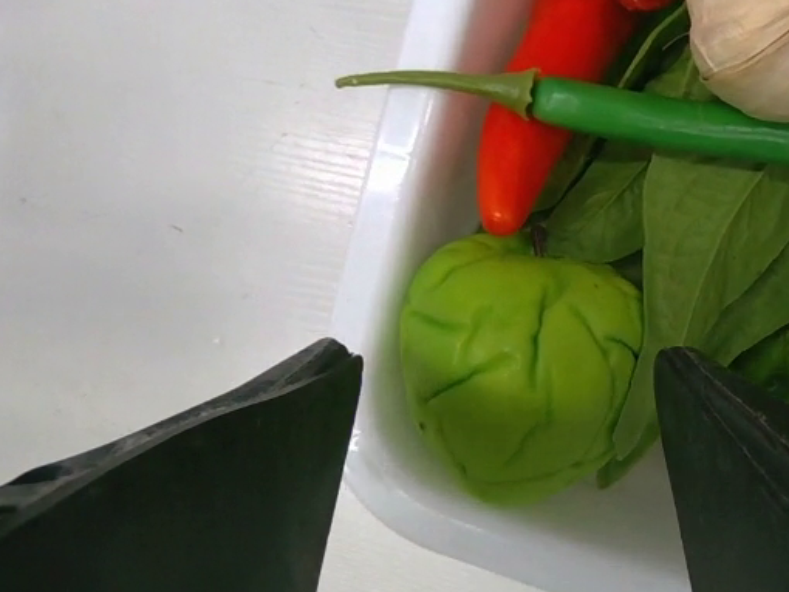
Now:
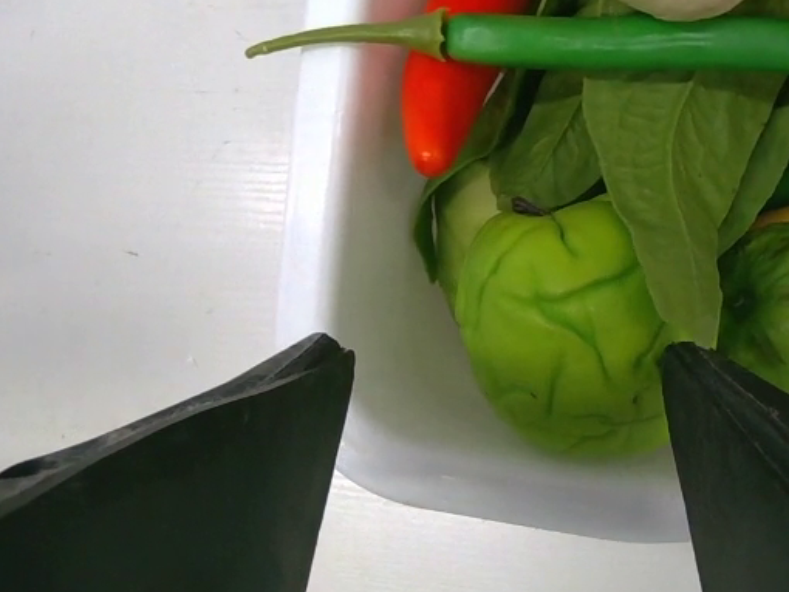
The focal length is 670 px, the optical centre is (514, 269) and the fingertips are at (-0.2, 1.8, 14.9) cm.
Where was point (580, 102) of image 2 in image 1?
[644, 171]
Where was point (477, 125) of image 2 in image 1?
[546, 187]
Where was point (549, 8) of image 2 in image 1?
[634, 76]
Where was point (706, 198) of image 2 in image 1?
[730, 279]
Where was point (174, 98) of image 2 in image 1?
[240, 83]
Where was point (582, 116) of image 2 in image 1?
[642, 184]
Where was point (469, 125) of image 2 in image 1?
[540, 188]
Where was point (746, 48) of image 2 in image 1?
out of view
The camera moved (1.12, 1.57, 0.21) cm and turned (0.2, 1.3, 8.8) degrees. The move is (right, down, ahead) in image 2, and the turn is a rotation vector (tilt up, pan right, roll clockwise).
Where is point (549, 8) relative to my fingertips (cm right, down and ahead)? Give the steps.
Same point in image 1: (634, 76)
Lens distortion: small
Corrected for the turn = (634, 76) rotated by (-0.2, -1.3, -8.8) degrees = (588, 64)
Shift in y = 64 - 8 = 56 px
Pixels from centre = 64 - 269 = -205 px
Depth = (focal length * move down - pixels from centre * move ahead) / shift = (670 * 1.57 - (-205) * 0.21) / 56 = (1051.9 - (-43.05)) / 56 = 1094.95 / 56 = 19.6 cm
Right of the camera = (x - centre x) * depth / focal length = (549 - 514) * 19.6 / 670 = 1.0 cm
Down from the camera = (y - centre y) * depth / focal length = (8 - 269) * 19.6 / 670 = -7.6 cm
Offset = (right, down, depth) - fingertips = (1.0, -7.6, 19.6) - (-0.2, 1.8, 14.9) = (1.2, -9.4, 4.7) cm
Between the fingers? no
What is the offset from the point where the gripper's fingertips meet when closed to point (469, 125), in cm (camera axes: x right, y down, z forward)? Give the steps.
Same point in image 1: (540, 188)
Lens distortion: small
Corrected for the turn = (540, 188) rotated by (-0.2, -1.3, -8.8) degrees = (512, 189)
Shift in y = 189 - 125 = 64 px
Pixels from centre = 189 - 269 = -80 px
Depth = (focal length * move down - pixels from centre * move ahead) / shift = (670 * 1.57 - (-80) * 0.21) / 64 = (1051.9 - (-16.8)) / 64 = 1068.7 / 64 = 16.7 cm
Right of the camera = (x - centre x) * depth / focal length = (469 - 514) * 16.7 / 670 = -1.1 cm
Down from the camera = (y - centre y) * depth / focal length = (125 - 269) * 16.7 / 670 = -3.6 cm
Offset = (right, down, depth) - fingertips = (-1.1, -3.6, 16.7) - (-0.2, 1.8, 14.9) = (-0.9, -5.4, 1.8) cm
Between the fingers? no
